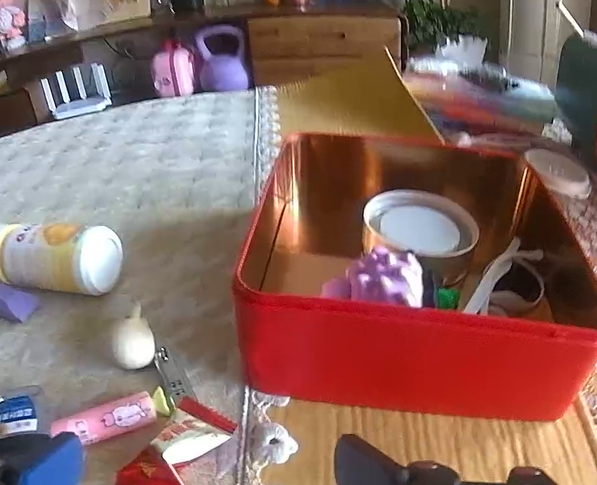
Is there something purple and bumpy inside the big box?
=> yes, there is
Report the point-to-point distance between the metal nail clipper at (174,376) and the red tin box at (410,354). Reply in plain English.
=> A string stretched from the metal nail clipper at (174,376) to the red tin box at (410,354) would measure 122 millimeters.
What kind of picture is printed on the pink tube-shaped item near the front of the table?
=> a white cartoon animal
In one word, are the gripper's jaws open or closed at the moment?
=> open
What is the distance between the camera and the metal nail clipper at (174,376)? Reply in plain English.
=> The camera sees the metal nail clipper at (174,376) at a depth of 233 millimeters.
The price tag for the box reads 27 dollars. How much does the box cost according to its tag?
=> 27 dollars
